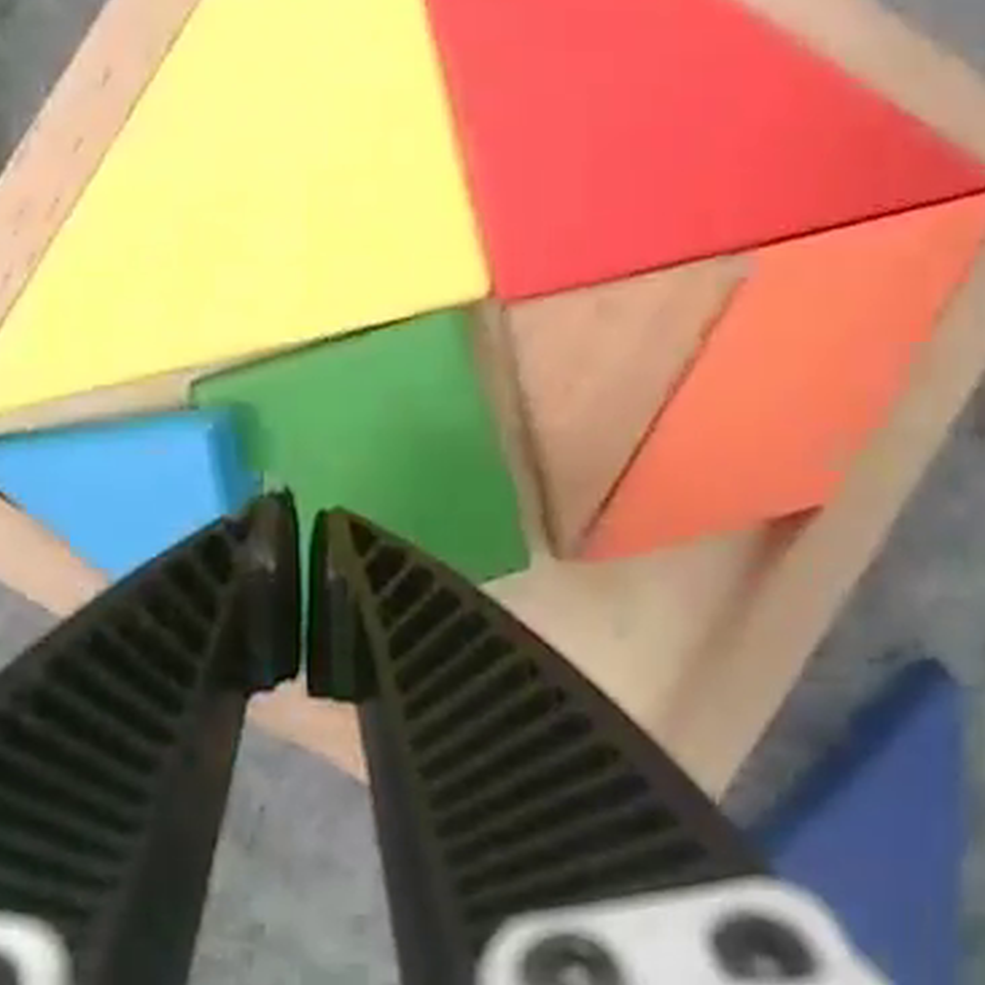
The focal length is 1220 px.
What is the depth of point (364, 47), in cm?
15.3
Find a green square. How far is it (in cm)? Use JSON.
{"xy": [386, 440], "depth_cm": 15.9}
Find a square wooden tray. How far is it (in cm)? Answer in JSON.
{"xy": [108, 90], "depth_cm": 15.1}
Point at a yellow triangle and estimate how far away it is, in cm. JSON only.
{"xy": [275, 170], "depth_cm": 15.3}
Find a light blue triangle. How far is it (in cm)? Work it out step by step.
Location: (117, 485)
Edge pixels: (25, 510), (251, 479)
Size in pixels = √((251 - 25)² + (510 - 479)²) = 228 px
Actual size ≈ 2.9 cm
Depth = focal length · actual size / size in pixels = 1220 · 2.9 / 228 = 15.5 cm
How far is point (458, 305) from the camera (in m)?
0.159
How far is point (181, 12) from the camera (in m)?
0.151
